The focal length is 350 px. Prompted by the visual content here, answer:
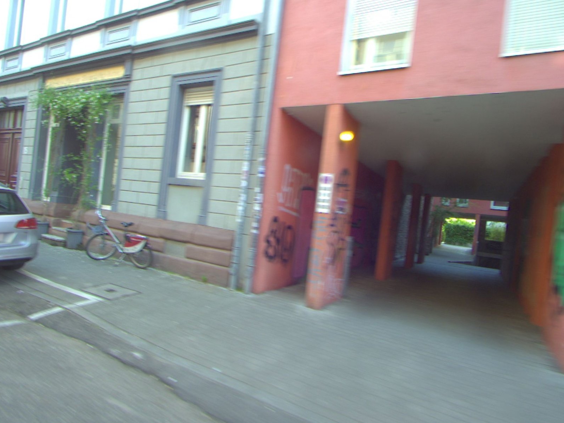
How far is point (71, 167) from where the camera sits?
31.2ft

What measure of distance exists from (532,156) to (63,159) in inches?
438

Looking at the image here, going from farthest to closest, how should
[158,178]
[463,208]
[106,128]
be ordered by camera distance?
[463,208] → [106,128] → [158,178]

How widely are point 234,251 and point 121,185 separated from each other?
3621 millimetres

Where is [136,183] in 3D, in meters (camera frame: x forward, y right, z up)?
(7.69, -3.25, 0.60)

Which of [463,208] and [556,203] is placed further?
[463,208]

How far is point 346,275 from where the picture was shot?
6.51 meters

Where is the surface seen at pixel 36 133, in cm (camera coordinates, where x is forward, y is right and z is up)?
(996, -711, 216)

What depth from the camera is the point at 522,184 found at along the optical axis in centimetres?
1032

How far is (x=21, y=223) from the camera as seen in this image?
5.28 meters

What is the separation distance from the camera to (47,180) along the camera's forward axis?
10.1 meters

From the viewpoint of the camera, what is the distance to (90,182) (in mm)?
8532

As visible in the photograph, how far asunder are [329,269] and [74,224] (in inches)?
260

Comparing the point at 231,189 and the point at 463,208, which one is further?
the point at 463,208

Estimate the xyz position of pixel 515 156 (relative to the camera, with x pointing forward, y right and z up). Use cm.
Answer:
(730, 480, 108)

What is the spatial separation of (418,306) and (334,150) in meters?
3.40

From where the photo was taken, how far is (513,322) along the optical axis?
20.5ft

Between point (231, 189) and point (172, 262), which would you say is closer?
point (231, 189)

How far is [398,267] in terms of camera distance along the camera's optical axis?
12.8 metres

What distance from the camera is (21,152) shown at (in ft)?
33.7

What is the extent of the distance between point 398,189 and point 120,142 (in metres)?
7.60

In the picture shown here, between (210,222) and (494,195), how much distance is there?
1147 cm

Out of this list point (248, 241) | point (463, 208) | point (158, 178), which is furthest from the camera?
point (463, 208)
